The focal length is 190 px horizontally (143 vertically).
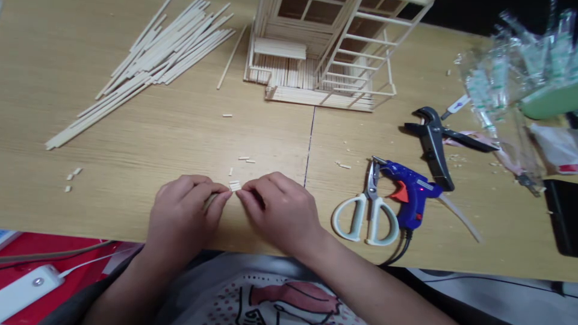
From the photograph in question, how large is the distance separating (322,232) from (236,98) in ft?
0.941

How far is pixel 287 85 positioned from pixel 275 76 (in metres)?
0.030

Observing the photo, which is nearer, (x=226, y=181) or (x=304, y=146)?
(x=226, y=181)

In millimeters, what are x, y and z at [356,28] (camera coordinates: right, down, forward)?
(123, -342, 381)

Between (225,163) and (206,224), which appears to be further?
(225,163)

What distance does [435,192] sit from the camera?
1.080 ft

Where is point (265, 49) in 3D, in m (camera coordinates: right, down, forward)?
(-0.040, -0.239, 0.295)

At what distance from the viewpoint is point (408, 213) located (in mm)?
316

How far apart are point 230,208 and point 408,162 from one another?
0.314 metres

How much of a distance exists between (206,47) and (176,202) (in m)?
0.348

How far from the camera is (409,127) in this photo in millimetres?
368

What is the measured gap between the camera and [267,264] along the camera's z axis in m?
0.302

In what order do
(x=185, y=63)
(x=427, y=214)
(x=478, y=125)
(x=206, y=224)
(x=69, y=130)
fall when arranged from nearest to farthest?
(x=206, y=224) → (x=69, y=130) → (x=185, y=63) → (x=427, y=214) → (x=478, y=125)

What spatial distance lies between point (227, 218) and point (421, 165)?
34.1 cm

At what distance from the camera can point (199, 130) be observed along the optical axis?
27.2 centimetres

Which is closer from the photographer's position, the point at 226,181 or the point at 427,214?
the point at 226,181

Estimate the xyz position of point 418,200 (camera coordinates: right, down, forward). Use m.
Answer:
(0.188, 0.075, 0.318)

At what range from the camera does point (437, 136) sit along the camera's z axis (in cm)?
36.7

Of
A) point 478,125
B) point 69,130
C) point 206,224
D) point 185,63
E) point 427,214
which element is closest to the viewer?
point 206,224

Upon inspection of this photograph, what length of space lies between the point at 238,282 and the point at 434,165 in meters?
0.378

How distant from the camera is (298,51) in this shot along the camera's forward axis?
0.311 meters

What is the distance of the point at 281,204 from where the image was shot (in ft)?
0.670

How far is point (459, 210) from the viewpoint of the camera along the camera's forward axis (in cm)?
36.1
